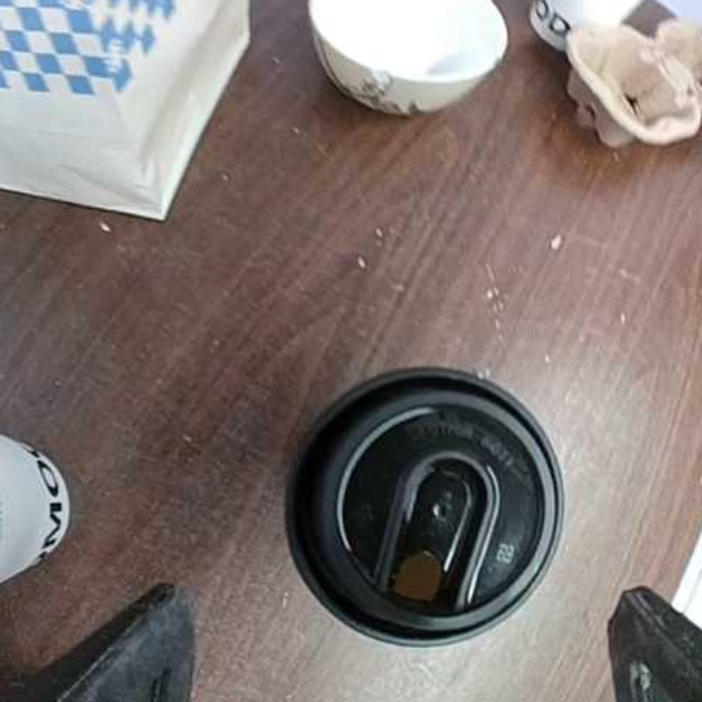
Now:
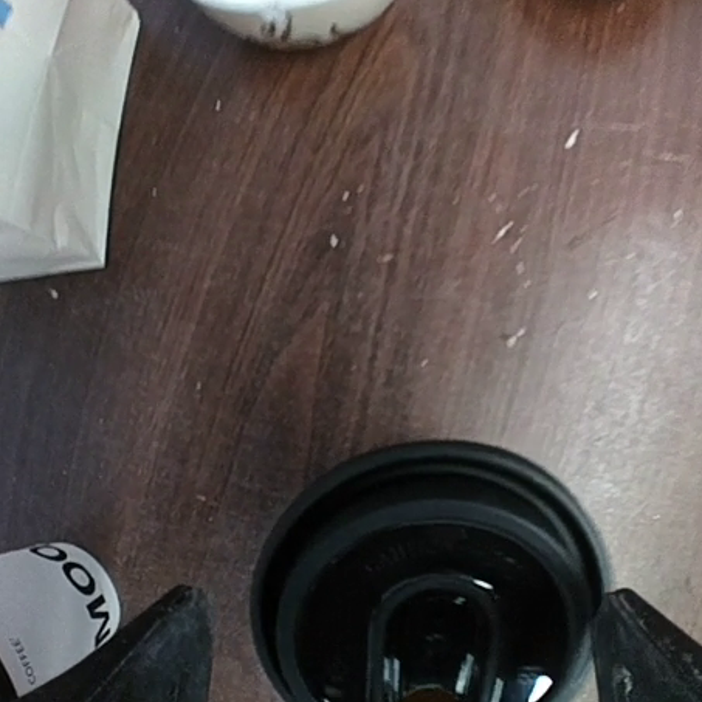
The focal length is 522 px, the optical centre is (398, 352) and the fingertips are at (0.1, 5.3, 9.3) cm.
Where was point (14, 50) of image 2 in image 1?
[186, 14]
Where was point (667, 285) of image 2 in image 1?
[604, 367]
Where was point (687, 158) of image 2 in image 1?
[638, 279]
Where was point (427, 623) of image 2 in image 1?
[438, 496]
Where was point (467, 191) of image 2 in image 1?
[470, 257]
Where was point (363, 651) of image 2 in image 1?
[388, 505]
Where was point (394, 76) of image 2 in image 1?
[437, 157]
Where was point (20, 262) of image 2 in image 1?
[98, 185]
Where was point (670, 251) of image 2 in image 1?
[611, 343]
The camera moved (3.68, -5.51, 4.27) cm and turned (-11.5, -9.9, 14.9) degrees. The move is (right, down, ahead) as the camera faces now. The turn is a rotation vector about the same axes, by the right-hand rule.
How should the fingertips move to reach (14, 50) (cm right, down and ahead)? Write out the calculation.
Same point in image 1: (186, 14)
Lens distortion: too large to triangulate
Depth ≈ 14.0 cm
Right of the camera ≈ -14.8 cm
Down from the camera ≈ -11.6 cm
Offset = (right, down, depth) − fingertips = (-14.8, -11.6, 14.0) − (0.1, 5.3, 9.3) = (-14.9, -16.9, 4.7) cm
Between the fingers? no
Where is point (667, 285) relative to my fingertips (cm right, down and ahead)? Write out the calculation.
Same point in image 1: (604, 367)
Lens distortion: significant, but it mostly cancels in the depth
Corrected for the turn = (604, 367) rotated by (11.5, 9.9, -14.9) degrees = (706, 186)
Disparity in y = 186 − 285 = -99 px
Pixels from centre = 186 − 352 = -166 px
Depth = (focal length × move down − pixels from centre × move ahead) ÷ disparity = (522 × (-5.51) − (-166) × 4.27) ÷ (-99) = (-2876.22 − (-708.82)) ÷ (-99) = -2167.4 ÷ (-99) = 21.9 cm
Right of the camera ≈ 12.5 cm
Down from the camera ≈ -3.1 cm
Offset = (right, down, depth) − fingertips = (12.5, -3.1, 21.9) − (0.1, 5.3, 9.3) = (12.4, -8.4, 12.6) cm
Between the fingers? no
